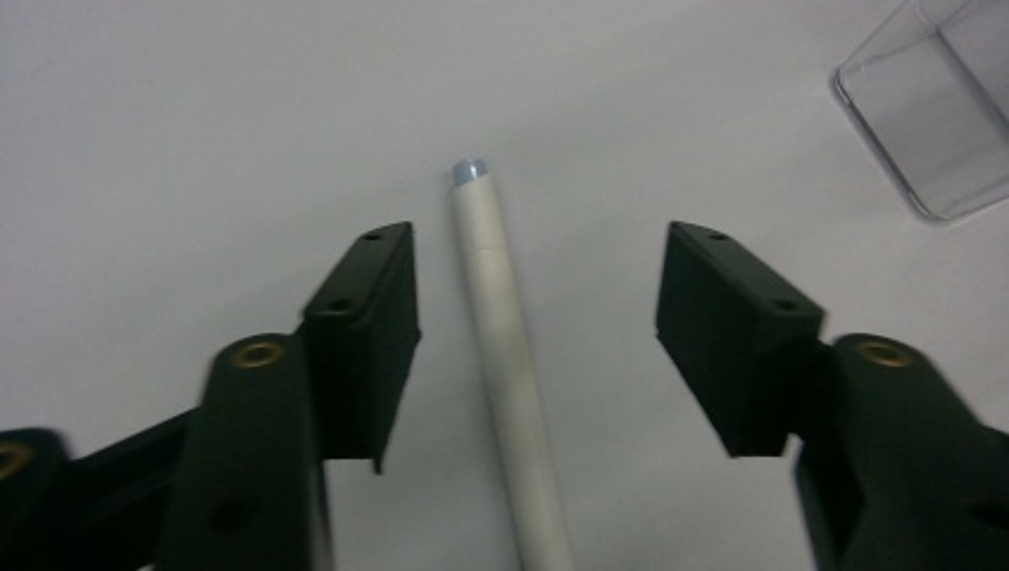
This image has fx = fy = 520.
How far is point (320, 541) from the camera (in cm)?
5.0
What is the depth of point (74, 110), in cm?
16.9
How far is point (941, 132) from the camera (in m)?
0.169
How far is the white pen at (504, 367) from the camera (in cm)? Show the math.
Actual size ≈ 1.3 cm
Opposite edges: (484, 372), (531, 362)
Size in pixels = √((531 − 484)² + (372 − 362)²) = 48 px
Distance from the camera = focal length × actual size / size in pixels = 520 × 1.3 / 48 = 14.1 cm
